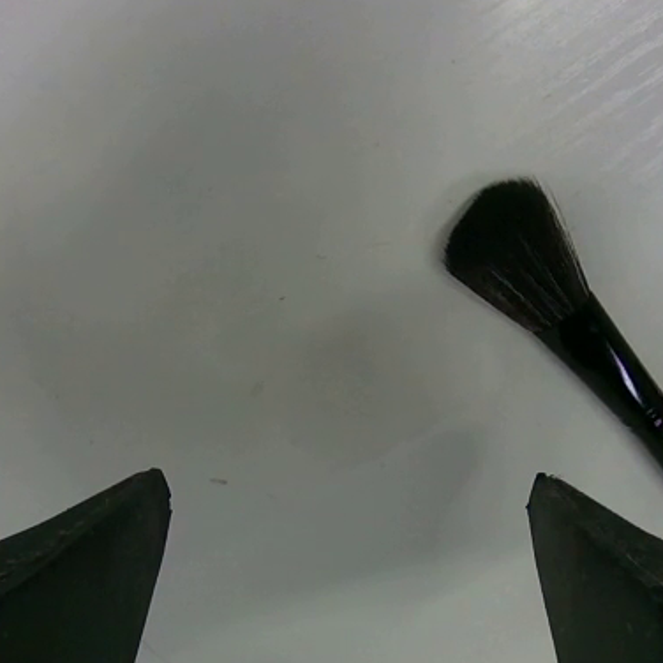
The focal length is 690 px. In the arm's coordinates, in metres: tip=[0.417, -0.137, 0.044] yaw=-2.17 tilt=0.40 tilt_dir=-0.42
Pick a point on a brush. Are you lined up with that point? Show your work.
Brush: at (510, 251)
Where the gripper would land: (360, 415)
Error right in the picture ≈ 0.033 m
Error up in the picture ≈ 0.047 m
Picture right, in the arm's axes = (cos(yaw), sin(yaw)) = (cos(-2.17), sin(-2.17)) = (-0.564, -0.826)
Picture up, in the arm's axes = (-sin(yaw), cos(yaw)) = (0.826, -0.564)
Move = error right × picture right + error up × picture up = 0.033 × (-0.564, -0.826) + 0.047 × (0.826, -0.564) = (0.020, -0.054) m
Target = tip + move = (0.417, -0.137) + (0.020, -0.054) = (0.437, -0.191) m
Distance to move = √(0.020² + (-0.054)²) = 0.058 m
Lined up (within 0.02 m)? 0.058 ≥ 0.02, so no
